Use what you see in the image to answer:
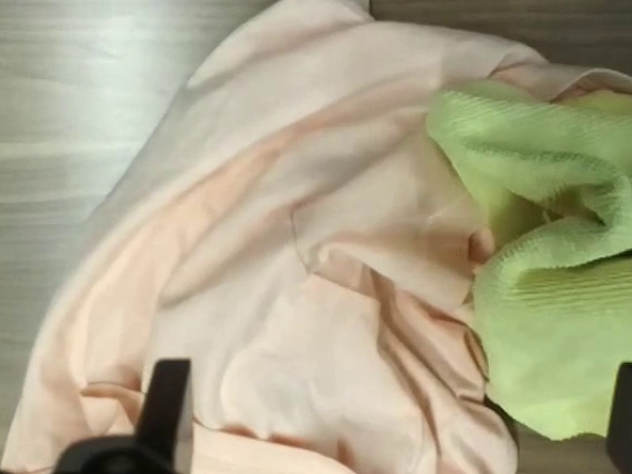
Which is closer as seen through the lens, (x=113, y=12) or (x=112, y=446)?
(x=112, y=446)

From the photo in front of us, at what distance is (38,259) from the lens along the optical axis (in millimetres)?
334

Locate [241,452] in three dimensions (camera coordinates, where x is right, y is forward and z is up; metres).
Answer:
(-0.029, 0.294, -0.083)

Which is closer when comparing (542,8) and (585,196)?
(585,196)

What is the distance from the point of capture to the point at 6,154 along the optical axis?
0.324 meters

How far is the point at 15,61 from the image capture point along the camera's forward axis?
0.317 meters

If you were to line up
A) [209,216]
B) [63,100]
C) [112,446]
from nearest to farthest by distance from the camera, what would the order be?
[112,446]
[209,216]
[63,100]

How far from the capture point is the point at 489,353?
0.901ft

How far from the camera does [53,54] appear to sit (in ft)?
1.037

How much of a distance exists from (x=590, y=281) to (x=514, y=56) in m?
0.093

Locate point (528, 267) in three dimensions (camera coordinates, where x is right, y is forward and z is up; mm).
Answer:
(65, 246, -10)

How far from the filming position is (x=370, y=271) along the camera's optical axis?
11.50 inches

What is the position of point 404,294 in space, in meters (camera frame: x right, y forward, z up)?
(0.035, 0.314, -0.023)

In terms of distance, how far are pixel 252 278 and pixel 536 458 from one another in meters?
0.168

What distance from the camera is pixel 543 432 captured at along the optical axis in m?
0.329

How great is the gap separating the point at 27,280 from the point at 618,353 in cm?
23.8

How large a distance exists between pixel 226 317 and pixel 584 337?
119mm

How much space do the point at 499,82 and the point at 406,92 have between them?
32 millimetres

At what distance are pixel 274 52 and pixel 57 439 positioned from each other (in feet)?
0.629

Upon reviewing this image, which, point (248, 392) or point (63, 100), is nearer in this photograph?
point (248, 392)

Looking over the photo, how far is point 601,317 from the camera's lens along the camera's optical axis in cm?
24.7

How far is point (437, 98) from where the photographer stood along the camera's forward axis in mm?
263

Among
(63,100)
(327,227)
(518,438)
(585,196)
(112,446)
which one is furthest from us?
(518,438)
